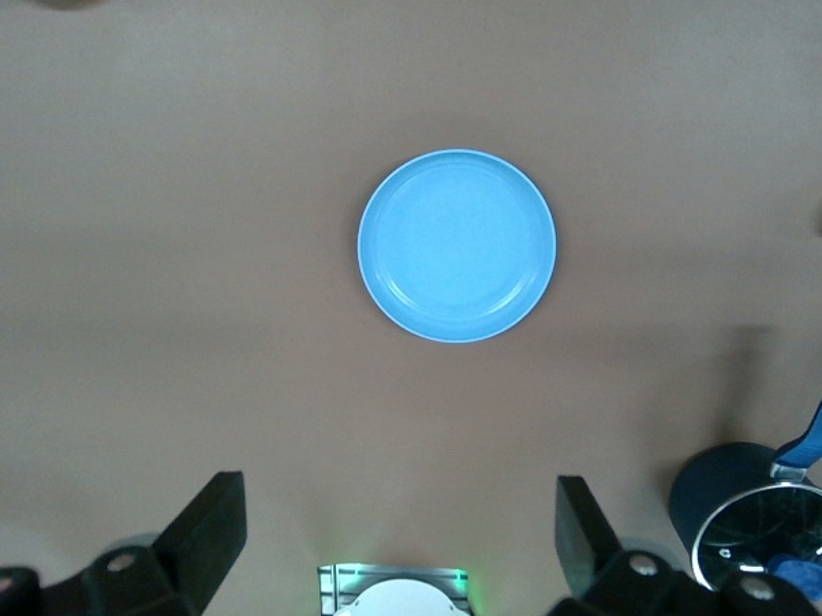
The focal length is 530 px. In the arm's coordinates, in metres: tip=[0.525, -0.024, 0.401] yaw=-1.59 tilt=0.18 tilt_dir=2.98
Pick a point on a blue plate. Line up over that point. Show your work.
Blue plate: pixel (456, 235)
Spot straight below the gripper: (435, 243)
Offset right in the image ≈ 0.022 m
Offset up in the image ≈ 0.007 m
Image right, in the arm's axes = (cos(yaw), sin(yaw)) = (cos(-1.59), sin(-1.59)) = (-0.019, -1.000)
Image up, in the arm's axes = (-sin(yaw), cos(yaw)) = (1.000, -0.019)
Move = offset right × image right + offset up × image up = 0.022 × (-0.019, -1.000) + 0.007 × (1.000, -0.019) = (0.007, -0.022) m
New position = tip + move = (0.525, -0.024) + (0.007, -0.022) = (0.532, -0.046) m
Distance to move = √(0.007² + (-0.022)²) = 0.023 m
Lined up to begin with (within 0.02 m)? 0.023 ≥ 0.02, so no
